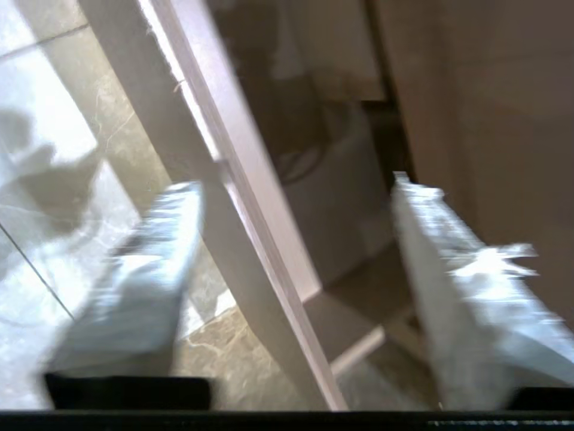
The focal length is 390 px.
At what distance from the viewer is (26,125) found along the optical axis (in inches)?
21.41

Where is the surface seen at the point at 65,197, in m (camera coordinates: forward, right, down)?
(0.592, -0.357, -0.028)

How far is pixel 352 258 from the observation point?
0.571 metres

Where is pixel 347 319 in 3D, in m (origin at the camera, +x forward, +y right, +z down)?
(0.490, 0.076, 0.134)

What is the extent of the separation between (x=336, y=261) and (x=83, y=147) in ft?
1.426

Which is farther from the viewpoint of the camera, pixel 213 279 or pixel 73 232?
pixel 213 279

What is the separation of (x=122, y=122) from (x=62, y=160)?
0.110 meters

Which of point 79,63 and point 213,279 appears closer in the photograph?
point 79,63

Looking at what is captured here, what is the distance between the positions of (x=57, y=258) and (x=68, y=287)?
56mm

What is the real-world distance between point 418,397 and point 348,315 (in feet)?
0.557

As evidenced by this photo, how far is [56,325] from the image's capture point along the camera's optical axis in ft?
2.079

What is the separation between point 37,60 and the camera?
0.534 m

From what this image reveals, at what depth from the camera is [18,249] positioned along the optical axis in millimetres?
577

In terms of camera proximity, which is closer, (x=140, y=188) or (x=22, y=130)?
(x=22, y=130)

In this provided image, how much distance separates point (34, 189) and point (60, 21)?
0.252m

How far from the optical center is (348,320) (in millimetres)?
487

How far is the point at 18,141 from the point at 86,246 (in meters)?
0.192

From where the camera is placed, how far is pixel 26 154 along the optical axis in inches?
21.73

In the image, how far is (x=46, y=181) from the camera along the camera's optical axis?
1.882ft

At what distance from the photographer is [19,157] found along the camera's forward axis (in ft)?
1.801

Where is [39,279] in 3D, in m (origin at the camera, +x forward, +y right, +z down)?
(0.602, -0.409, 0.105)
